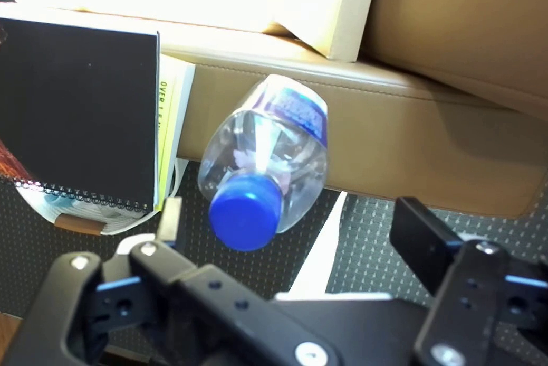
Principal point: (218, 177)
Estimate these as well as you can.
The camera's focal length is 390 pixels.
Using the camera axes x right, y down, z forward, what are the x, y, z coordinates of the bottle in cm? Answer: 2.1, 0.0, 18.2
